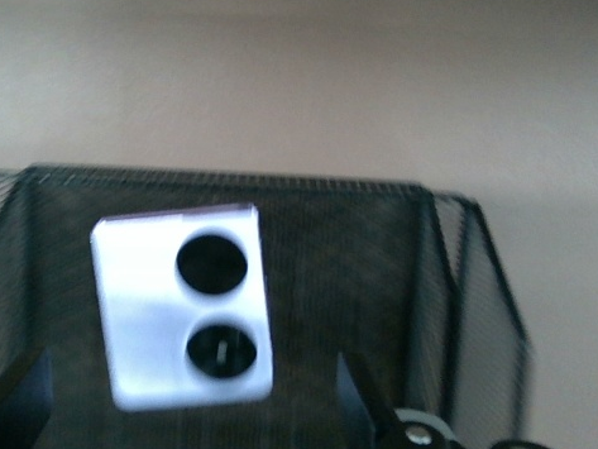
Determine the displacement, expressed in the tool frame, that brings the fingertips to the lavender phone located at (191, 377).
left: 6 millimetres; down: 31 millimetres; forward: 49 millimetres
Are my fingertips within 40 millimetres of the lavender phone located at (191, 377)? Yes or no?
no
